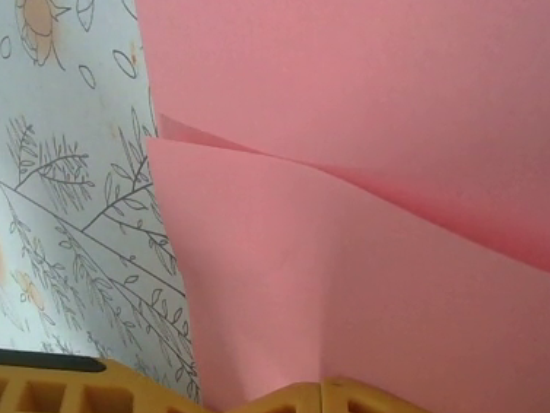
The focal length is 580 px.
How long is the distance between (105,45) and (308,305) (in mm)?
62

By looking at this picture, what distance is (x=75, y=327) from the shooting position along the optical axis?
175 mm

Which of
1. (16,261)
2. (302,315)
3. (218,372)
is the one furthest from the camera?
(16,261)

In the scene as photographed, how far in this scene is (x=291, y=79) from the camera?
0.251 ft

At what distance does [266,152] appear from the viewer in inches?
3.34

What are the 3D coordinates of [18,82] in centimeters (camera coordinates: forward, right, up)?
(14.5, -6.3, 3.0)

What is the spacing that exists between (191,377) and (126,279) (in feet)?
0.090

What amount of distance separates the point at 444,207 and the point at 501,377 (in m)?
0.021

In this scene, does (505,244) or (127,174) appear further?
(127,174)

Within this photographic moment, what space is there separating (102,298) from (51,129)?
4.4cm

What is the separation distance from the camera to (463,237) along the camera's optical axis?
6.4cm

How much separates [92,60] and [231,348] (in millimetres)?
62

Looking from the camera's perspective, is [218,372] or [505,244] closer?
[505,244]

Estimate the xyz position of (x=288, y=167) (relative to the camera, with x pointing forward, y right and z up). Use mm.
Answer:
(81, 2, 6)

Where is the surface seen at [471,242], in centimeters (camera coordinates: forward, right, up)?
(6.2, 2.2, -0.4)

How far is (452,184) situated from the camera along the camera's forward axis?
0.207ft

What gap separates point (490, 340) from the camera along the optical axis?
0.065 meters

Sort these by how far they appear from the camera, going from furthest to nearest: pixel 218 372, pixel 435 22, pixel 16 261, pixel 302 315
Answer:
1. pixel 16 261
2. pixel 218 372
3. pixel 302 315
4. pixel 435 22

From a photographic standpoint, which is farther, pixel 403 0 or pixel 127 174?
pixel 127 174

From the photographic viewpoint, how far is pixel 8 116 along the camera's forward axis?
158mm

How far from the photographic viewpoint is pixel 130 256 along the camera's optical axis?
0.430 ft

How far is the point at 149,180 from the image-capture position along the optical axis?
11.3cm
